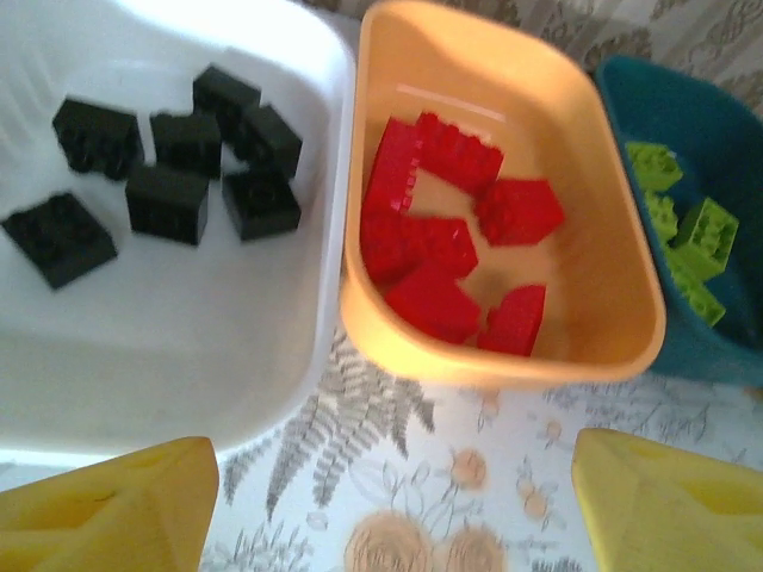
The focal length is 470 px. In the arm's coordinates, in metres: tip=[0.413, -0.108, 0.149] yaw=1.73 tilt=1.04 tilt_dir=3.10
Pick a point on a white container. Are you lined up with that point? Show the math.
White container: pixel (179, 340)
Where the gripper would land if lowered straight down: (298, 519)
Gap right in the image ≈ -0.063 m
Gap up in the image ≈ 0.073 m
Image right, in the arm's axes = (cos(yaw), sin(yaw)) = (cos(1.73), sin(1.73)) = (-0.159, 0.987)
Image up, in the arm's axes = (-sin(yaw), cos(yaw)) = (-0.987, -0.159)
Move = gap right × image right + gap up × image up = -0.063 × (-0.159, 0.987) + 0.073 × (-0.987, -0.159) = (-0.062, -0.074) m
Target = tip + move = (0.413, -0.108) + (-0.062, -0.074) = (0.351, -0.182) m
Distance to move = √((-0.062)² + (-0.074)²) = 0.097 m
Lined up (within 0.02 m)? 0.097 ≥ 0.02, so no
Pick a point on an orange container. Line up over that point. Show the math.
Orange container: pixel (496, 82)
Where the gripper would land if lowered straight down: (298, 519)
Gap right in the image ≈ 0.109 m
Gap up in the image ≈ 0.284 m
Image right, in the arm's axes = (cos(yaw), sin(yaw)) = (cos(1.73), sin(1.73)) = (-0.159, 0.987)
Image up, in the arm's axes = (-sin(yaw), cos(yaw)) = (-0.987, -0.159)
Move = gap right × image right + gap up × image up = 0.109 × (-0.159, 0.987) + 0.284 × (-0.987, -0.159) = (-0.298, 0.062) m
Target = tip + move = (0.413, -0.108) + (-0.298, 0.062) = (0.115, -0.046) m
Distance to move = √((-0.298)² + 0.062²) = 0.304 m
Lined up before the move (within 0.02 m)? 0.304 ≥ 0.02, so no
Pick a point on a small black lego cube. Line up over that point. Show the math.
Small black lego cube: pixel (62, 238)
Where the gripper would land if lowered straight down: (298, 519)
Gap right in the image ≈ -0.116 m
Gap up in the image ≈ 0.104 m
Image right, in the arm's axes = (cos(yaw), sin(yaw)) = (cos(1.73), sin(1.73)) = (-0.159, 0.987)
Image up, in the arm's axes = (-sin(yaw), cos(yaw)) = (-0.987, -0.159)
Move = gap right × image right + gap up × image up = -0.116 × (-0.159, 0.987) + 0.104 × (-0.987, -0.159) = (-0.084, -0.131) m
Target = tip + move = (0.413, -0.108) + (-0.084, -0.131) = (0.329, -0.239) m
Distance to move = √((-0.084)² + (-0.131)²) = 0.156 m
Lined up before the move (within 0.02 m)? 0.156 ≥ 0.02, so no
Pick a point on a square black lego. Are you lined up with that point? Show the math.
Square black lego: pixel (186, 140)
Where the gripper would land if lowered straight down: (298, 519)
Gap right in the image ≈ -0.077 m
Gap up in the image ≈ 0.162 m
Image right, in the arm's axes = (cos(yaw), sin(yaw)) = (cos(1.73), sin(1.73)) = (-0.159, 0.987)
Image up, in the arm's axes = (-sin(yaw), cos(yaw)) = (-0.987, -0.159)
Move = gap right × image right + gap up × image up = -0.077 × (-0.159, 0.987) + 0.162 × (-0.987, -0.159) = (-0.148, -0.102) m
Target = tip + move = (0.413, -0.108) + (-0.148, -0.102) = (0.265, -0.210) m
Distance to move = √((-0.148)² + (-0.102)²) = 0.180 m
Lined up (within 0.02 m)? 0.180 ≥ 0.02, so no
